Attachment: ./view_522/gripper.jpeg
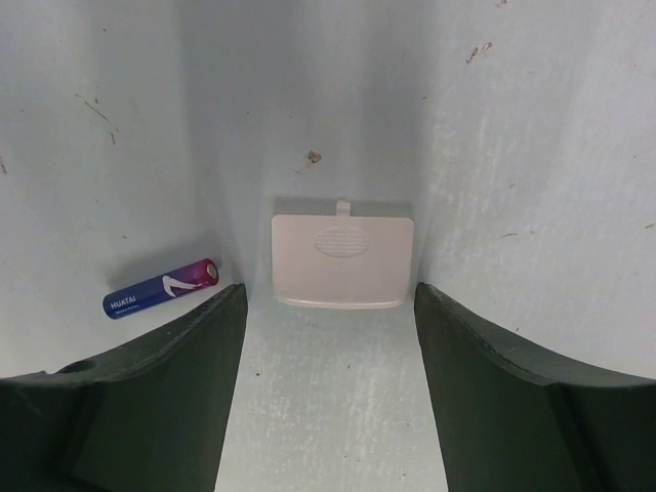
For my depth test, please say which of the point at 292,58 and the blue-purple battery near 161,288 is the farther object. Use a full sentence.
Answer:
From the camera's viewpoint, the farther of the point at 292,58 and the blue-purple battery near 161,288 is the blue-purple battery near 161,288.
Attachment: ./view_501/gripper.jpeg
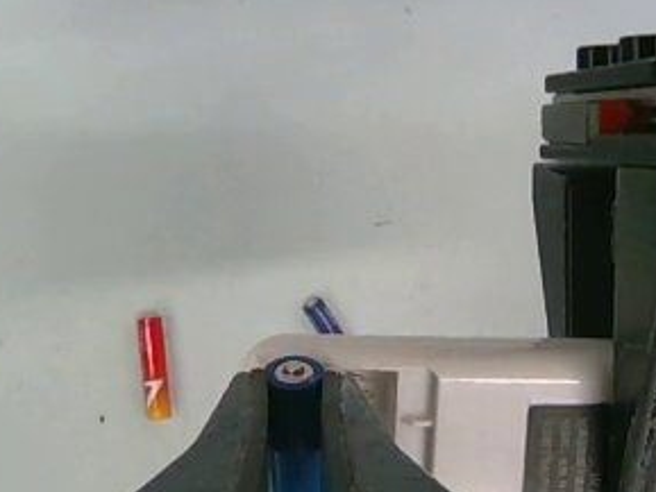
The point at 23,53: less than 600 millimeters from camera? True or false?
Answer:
true
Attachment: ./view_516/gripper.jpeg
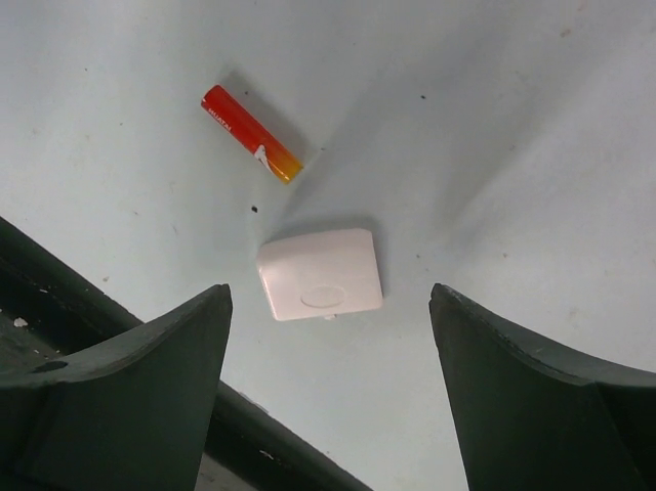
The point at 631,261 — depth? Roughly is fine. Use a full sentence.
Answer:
The point at 631,261 appears at a camera distance of 160 millimeters.
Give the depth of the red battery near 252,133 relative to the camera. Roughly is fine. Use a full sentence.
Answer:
The red battery near 252,133 is at a depth of 149 millimeters.
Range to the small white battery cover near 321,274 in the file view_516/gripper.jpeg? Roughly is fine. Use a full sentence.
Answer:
The small white battery cover near 321,274 in the file view_516/gripper.jpeg has a depth from the camera of 173 millimeters.
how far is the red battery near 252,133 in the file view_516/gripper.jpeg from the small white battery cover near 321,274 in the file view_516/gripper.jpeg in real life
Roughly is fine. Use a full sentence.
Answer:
The actual distance between the small white battery cover near 321,274 in the file view_516/gripper.jpeg and the red battery near 252,133 in the file view_516/gripper.jpeg is close to 64 millimeters.
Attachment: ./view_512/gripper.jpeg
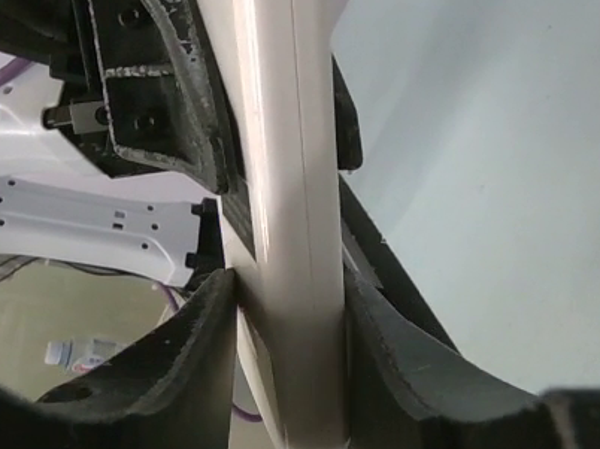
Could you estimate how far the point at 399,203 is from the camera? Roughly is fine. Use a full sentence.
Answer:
The point at 399,203 lies at roughly 521 millimeters from the camera.
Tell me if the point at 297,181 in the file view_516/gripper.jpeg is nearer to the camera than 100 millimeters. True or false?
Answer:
false
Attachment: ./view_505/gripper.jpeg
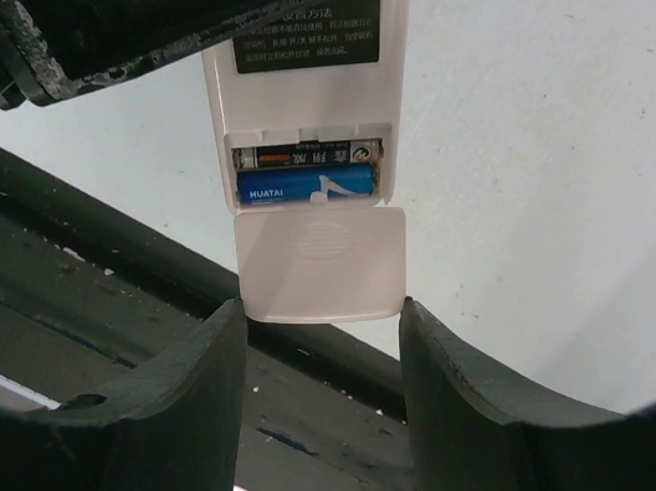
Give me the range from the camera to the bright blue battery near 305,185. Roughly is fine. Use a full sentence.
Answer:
From where the picture was taken, the bright blue battery near 305,185 is about 137 millimeters away.
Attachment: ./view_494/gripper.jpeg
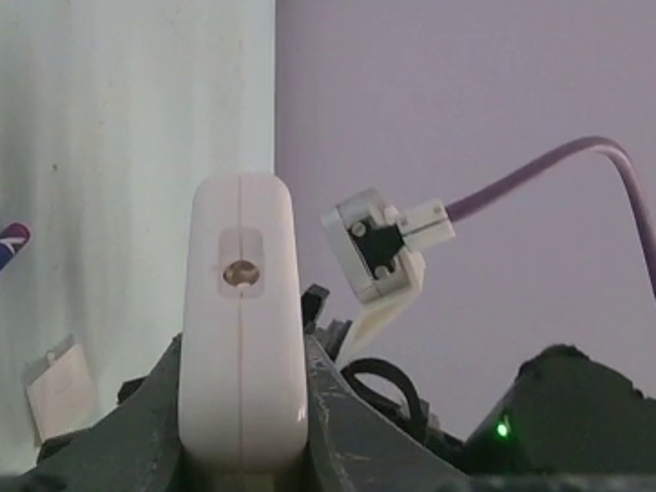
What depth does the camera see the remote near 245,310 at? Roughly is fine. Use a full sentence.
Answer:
The z-distance from the camera to the remote near 245,310 is 102 millimeters.
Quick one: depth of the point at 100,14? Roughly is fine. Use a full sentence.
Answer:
The point at 100,14 has a depth from the camera of 376 millimeters.
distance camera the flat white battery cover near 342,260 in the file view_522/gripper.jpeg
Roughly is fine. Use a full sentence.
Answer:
The camera sees the flat white battery cover near 342,260 in the file view_522/gripper.jpeg at a depth of 146 millimeters.
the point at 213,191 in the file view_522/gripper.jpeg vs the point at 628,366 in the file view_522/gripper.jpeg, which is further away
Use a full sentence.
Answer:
Of the point at 213,191 in the file view_522/gripper.jpeg and the point at 628,366 in the file view_522/gripper.jpeg, the camera is farther from the point at 628,366 in the file view_522/gripper.jpeg.
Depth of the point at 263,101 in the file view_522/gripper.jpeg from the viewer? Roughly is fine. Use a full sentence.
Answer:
The estimated depth of the point at 263,101 in the file view_522/gripper.jpeg from the camera is 124 millimeters.
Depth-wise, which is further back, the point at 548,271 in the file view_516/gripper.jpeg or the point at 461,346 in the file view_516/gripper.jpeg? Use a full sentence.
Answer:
Between the point at 548,271 in the file view_516/gripper.jpeg and the point at 461,346 in the file view_516/gripper.jpeg, the one lying at greater depth is the point at 548,271 in the file view_516/gripper.jpeg.
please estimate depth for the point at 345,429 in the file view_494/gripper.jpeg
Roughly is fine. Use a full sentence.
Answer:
The point at 345,429 in the file view_494/gripper.jpeg appears at a camera distance of 104 millimeters.
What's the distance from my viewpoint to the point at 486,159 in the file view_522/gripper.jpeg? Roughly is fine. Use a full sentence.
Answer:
Along the camera's viewing axis, the point at 486,159 in the file view_522/gripper.jpeg is 131 millimeters out.
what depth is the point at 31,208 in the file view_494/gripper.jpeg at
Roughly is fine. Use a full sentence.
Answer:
Along the camera's viewing axis, the point at 31,208 in the file view_494/gripper.jpeg is 303 millimeters out.
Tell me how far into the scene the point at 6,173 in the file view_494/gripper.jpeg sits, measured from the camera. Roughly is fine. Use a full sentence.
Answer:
The range from the camera to the point at 6,173 in the file view_494/gripper.jpeg is 284 millimeters.
